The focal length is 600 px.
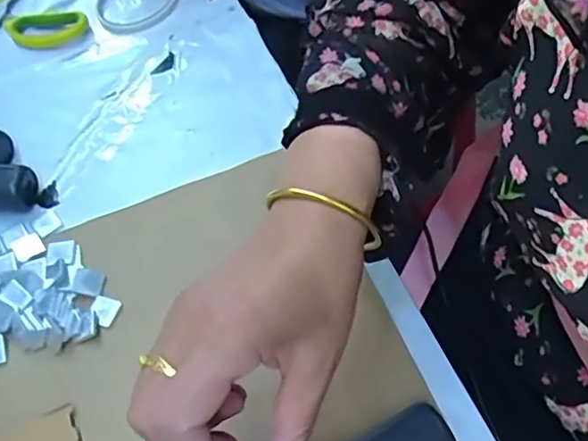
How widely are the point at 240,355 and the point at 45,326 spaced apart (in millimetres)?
226

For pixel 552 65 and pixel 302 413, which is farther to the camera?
pixel 302 413

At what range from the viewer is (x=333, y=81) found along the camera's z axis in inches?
13.61

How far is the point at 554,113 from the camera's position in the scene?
25.0 cm

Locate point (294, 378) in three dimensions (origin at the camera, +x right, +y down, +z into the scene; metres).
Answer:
(0.001, 0.074, 0.276)

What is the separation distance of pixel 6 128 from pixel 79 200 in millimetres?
106

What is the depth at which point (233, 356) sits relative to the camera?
24.7 cm

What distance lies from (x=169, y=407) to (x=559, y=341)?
0.796ft

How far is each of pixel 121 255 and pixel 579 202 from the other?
0.331m

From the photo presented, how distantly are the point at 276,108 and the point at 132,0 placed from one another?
242mm

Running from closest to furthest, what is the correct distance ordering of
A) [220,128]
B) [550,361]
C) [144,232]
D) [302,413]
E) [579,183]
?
[579,183], [302,413], [550,361], [144,232], [220,128]

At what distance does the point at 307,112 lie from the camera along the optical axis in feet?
1.138

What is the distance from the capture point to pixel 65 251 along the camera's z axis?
0.461 m

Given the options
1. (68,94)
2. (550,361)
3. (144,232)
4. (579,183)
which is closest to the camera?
(579,183)

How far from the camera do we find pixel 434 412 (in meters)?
0.334

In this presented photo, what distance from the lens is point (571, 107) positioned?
242 mm

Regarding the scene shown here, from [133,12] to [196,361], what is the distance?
1.588 ft

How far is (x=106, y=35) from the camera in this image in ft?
1.994

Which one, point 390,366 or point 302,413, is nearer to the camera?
point 302,413

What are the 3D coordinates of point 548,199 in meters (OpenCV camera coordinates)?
(0.112, -0.009, 0.260)

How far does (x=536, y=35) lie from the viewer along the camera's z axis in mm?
258

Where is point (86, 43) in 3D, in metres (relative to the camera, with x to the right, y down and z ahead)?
(-0.202, -0.171, 0.607)

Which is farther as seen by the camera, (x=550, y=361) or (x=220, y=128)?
(x=220, y=128)
